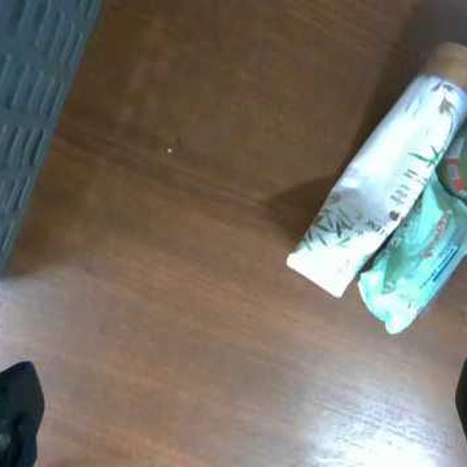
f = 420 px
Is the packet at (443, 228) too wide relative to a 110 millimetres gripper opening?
no
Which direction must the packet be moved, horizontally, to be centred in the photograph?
left
